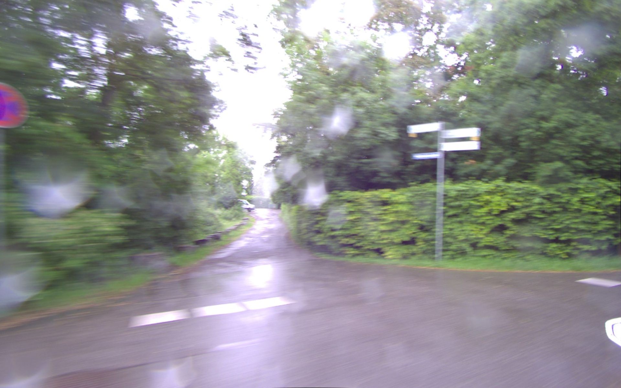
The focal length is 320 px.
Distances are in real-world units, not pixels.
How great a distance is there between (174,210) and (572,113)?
13.9 metres

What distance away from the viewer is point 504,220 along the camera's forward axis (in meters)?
8.34

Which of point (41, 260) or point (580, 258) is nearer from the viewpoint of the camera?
point (41, 260)

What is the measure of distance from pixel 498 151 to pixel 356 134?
13.6 ft

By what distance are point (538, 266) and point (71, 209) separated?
32.3ft

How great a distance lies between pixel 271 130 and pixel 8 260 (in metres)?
17.0

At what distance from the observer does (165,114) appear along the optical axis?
360 inches

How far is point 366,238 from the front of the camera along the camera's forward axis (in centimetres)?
989

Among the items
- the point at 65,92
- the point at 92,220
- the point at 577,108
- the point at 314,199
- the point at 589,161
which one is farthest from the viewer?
the point at 314,199

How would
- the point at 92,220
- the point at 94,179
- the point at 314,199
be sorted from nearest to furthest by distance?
the point at 92,220
the point at 94,179
the point at 314,199

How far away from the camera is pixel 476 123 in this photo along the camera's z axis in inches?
318

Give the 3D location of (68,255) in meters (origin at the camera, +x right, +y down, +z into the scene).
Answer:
(-4.25, 0.98, 5.54)

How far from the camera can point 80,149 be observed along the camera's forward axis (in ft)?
20.6

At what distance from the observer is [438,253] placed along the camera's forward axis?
29.9ft

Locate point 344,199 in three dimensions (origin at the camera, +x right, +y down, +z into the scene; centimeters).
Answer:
(106, 11, 1069)

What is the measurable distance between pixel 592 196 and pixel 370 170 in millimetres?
5957

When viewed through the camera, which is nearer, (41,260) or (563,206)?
(41,260)

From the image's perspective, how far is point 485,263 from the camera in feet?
25.5

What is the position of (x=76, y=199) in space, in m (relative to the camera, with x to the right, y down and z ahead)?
(-4.87, 0.06, 6.57)

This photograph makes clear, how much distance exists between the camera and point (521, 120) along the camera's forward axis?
8639 millimetres

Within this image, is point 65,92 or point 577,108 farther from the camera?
point 577,108

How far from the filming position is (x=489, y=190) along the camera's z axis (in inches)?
330

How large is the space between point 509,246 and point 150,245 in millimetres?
11817
